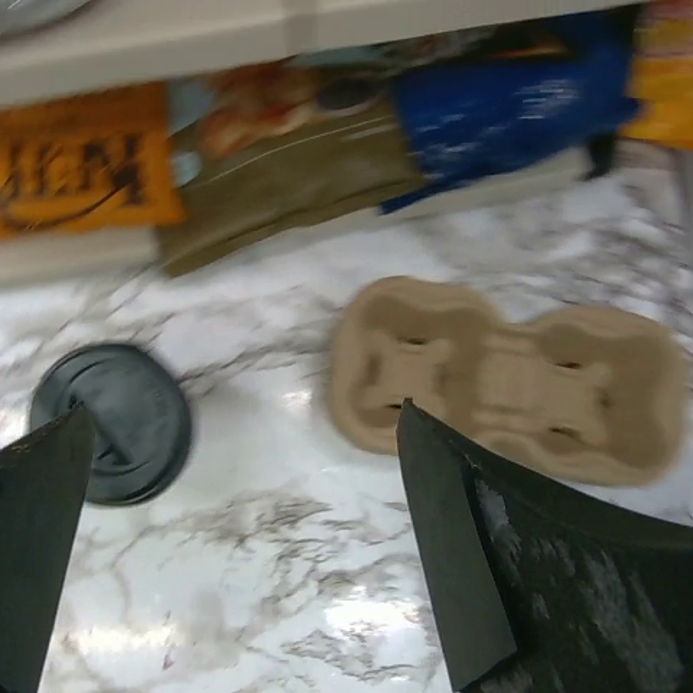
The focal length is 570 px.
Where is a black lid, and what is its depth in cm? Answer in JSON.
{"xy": [136, 403], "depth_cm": 29.9}
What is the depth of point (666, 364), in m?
0.343
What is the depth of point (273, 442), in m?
0.414
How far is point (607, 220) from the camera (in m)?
0.444
